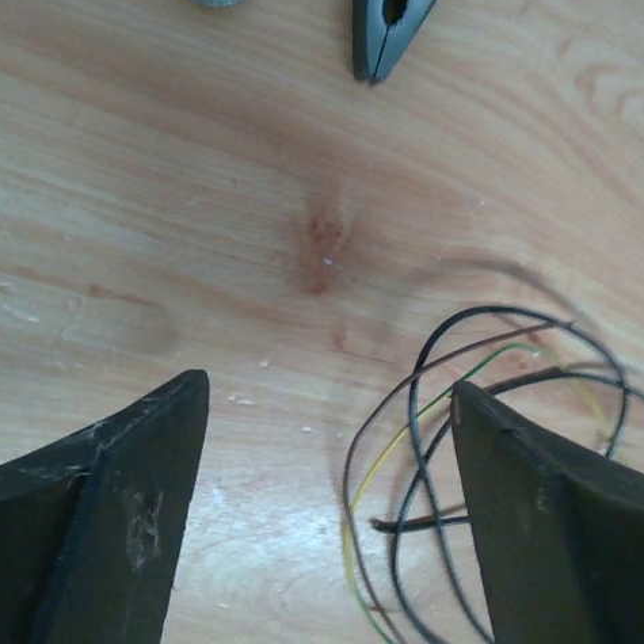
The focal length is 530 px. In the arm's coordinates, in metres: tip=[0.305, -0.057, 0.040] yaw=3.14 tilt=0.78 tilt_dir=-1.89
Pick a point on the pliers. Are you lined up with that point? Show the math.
Pliers: pixel (385, 19)
Where the gripper would land, going straight down: (303, 367)
Gap right in the image: about 0.018 m
Gap up in the image: about 0.105 m
Image right, in the arm's axes = (cos(yaw), sin(yaw)) = (cos(3.14), sin(3.14)) = (-1.000, 0.002)
Image up, in the arm's axes = (-sin(yaw), cos(yaw)) = (-0.002, -1.000)
Move = gap right * image right + gap up * image up = 0.018 * (-1.000, 0.002) + 0.105 * (-0.002, -1.000) = (-0.018, -0.105) m
Goal = tip + move = (0.305, -0.057) + (-0.018, -0.105) = (0.287, -0.162) m
Distance to move = sqrt((-0.018)^2 + (-0.105)^2) = 0.107 m
Lined up (within 0.02 m)? 0.107 >= 0.02, so no
